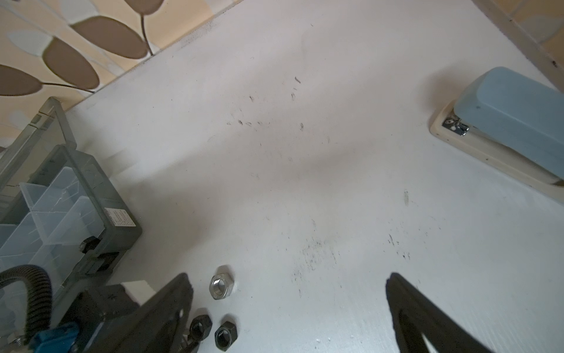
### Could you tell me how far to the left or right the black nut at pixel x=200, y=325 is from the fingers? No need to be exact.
Left 4 inches.

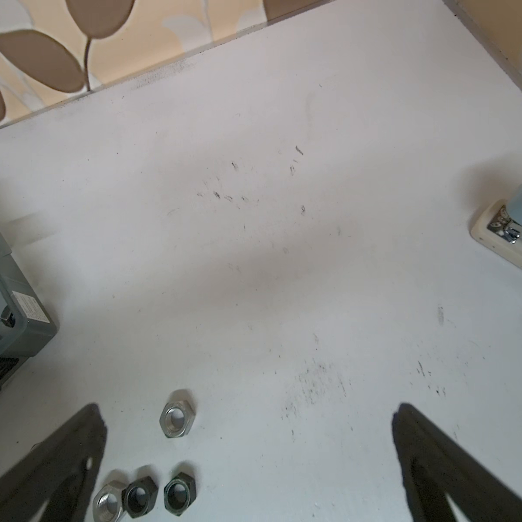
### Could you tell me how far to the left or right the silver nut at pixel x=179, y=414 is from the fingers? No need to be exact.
Left 2 inches.

